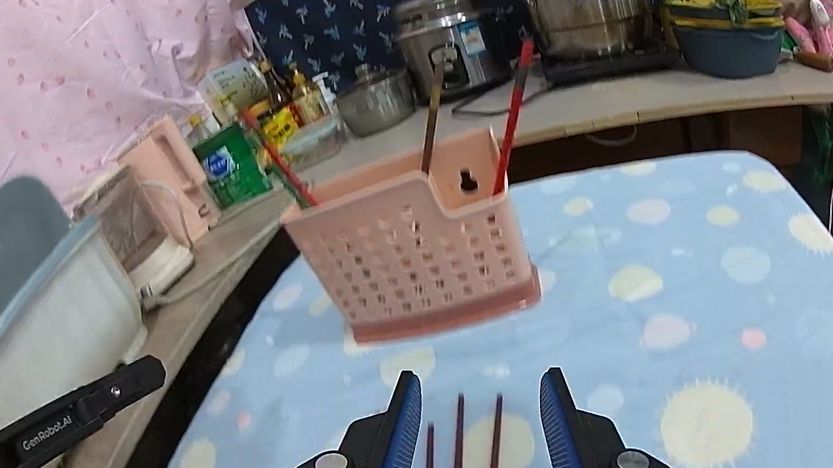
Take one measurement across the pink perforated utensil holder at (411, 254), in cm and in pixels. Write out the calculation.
Physical size ≈ 15.9 cm
Opposite edges: (382, 160), (439, 331)
Size in pixels = sqrt((439 - 382)^2 + (331 - 160)^2) = 180 px
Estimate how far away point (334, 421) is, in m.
0.329
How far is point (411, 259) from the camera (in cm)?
33.3
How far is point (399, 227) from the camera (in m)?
0.315
